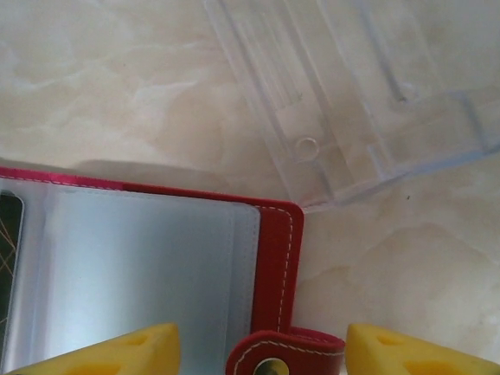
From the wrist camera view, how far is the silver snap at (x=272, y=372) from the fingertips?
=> 8 millimetres
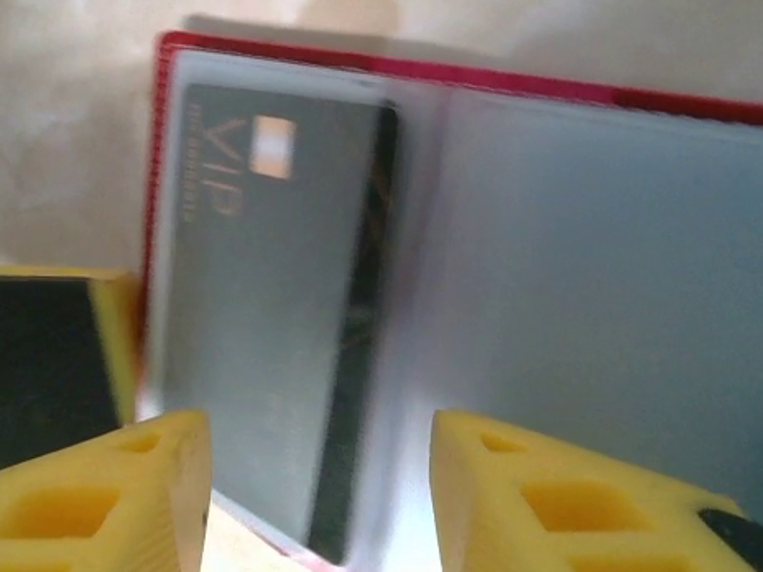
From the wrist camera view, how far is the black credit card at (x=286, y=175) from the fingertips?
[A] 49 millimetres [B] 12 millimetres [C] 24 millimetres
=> A
